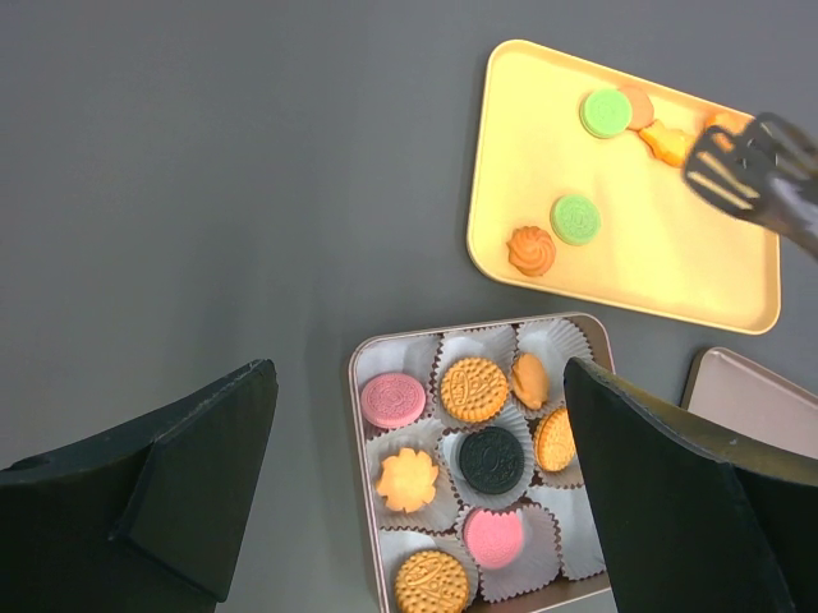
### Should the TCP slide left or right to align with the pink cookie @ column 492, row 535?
Right

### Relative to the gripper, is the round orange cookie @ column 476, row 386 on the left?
No

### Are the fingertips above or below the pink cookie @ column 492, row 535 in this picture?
Above

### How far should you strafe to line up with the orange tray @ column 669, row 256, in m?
Right 0.225 m

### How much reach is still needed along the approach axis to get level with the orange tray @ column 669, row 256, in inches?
9.6 in

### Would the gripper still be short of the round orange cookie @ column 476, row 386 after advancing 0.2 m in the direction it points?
No

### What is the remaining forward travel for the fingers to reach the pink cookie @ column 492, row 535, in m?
0.018 m

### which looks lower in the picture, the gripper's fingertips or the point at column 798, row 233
The gripper's fingertips

